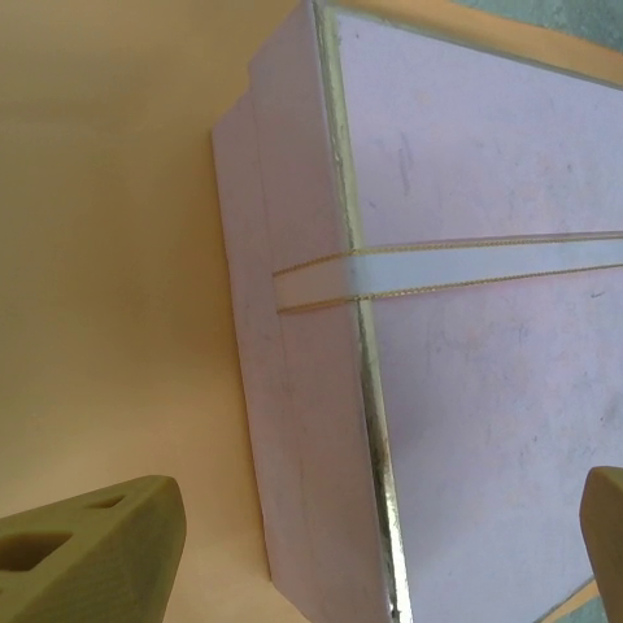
- Does reaching the gift box at (449, 210) mean moving the hand left or right?
- Right.
- How far does the hand have to reach forward to get level with the gift box at (449, 210)? Roughly is fine.
- Approx. 45 mm.
